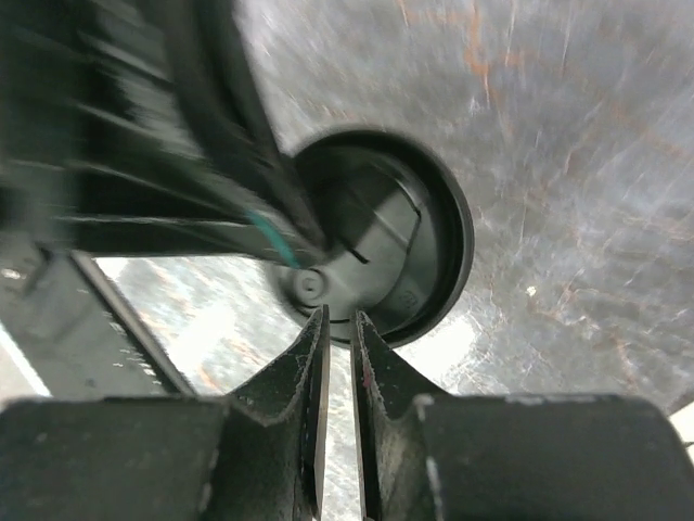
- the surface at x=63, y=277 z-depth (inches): 14.2
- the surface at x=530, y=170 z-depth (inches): 8.8
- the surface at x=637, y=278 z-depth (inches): 8.4
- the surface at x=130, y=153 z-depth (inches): 3.8
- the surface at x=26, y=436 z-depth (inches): 1.3
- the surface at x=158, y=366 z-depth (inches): 13.4
